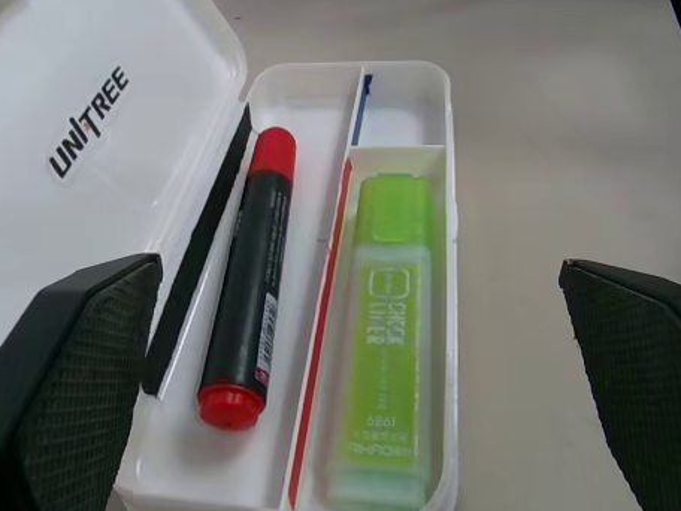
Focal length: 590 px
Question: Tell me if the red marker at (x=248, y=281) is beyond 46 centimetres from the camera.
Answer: No

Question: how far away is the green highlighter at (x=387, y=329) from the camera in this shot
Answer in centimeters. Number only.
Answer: 17.6

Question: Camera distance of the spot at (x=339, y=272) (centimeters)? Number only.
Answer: 20.3

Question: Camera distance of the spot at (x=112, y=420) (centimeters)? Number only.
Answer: 7.9

